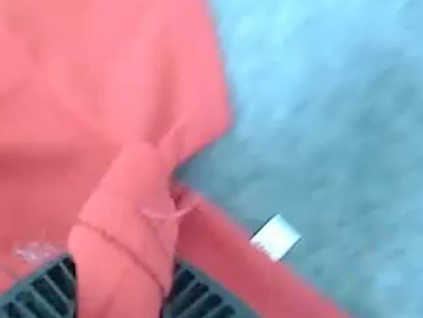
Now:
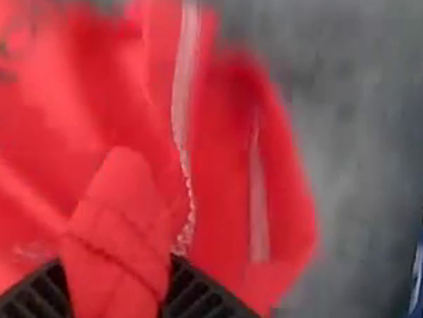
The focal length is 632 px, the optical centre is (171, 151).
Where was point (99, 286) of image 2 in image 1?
moved
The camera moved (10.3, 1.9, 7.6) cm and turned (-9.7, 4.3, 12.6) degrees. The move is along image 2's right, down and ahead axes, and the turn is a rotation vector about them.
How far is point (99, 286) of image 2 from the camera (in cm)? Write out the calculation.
Match in image 1: it moved, so can't triangulate
Depth ≈ 11.2 cm
